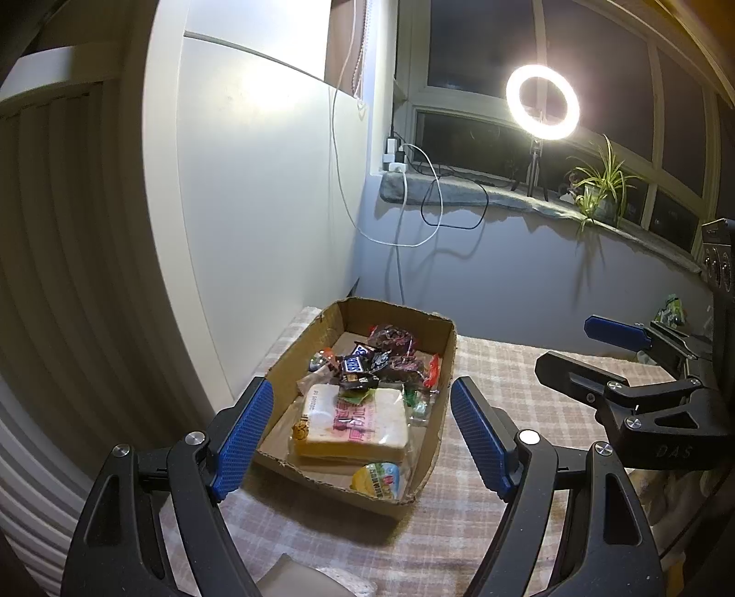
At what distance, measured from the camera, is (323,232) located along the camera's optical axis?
526 millimetres

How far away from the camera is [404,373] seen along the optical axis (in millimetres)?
312

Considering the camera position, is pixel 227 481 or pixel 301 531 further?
pixel 301 531

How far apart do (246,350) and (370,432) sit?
195 millimetres

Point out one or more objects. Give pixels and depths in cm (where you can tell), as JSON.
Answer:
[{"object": "ring light", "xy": [541, 102]}, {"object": "shallow cardboard box", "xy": [445, 349]}, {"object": "yellow round pack", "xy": [377, 477], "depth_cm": 21.3}, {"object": "wrapped sandwich", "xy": [359, 427], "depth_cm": 24.3}, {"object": "green packet", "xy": [671, 312]}, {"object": "plant", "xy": [597, 188]}]

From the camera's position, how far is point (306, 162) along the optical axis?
394mm

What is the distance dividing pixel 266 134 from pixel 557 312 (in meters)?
0.913

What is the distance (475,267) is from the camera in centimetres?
77.8

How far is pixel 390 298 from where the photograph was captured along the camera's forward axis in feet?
2.976

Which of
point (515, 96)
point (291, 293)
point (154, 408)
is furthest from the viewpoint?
point (515, 96)

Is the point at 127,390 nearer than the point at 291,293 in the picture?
Yes

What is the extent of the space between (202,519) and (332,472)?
220 millimetres

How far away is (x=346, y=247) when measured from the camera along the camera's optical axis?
691 millimetres

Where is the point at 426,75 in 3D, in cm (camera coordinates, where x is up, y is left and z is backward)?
(117.8, -33.1, -106.2)

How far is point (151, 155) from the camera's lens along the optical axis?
5.48 inches

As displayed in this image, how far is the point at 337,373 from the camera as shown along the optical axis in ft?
1.112

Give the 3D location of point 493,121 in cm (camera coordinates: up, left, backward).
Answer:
(95.1, -67.9, -111.8)

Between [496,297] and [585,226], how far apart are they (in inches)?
14.46
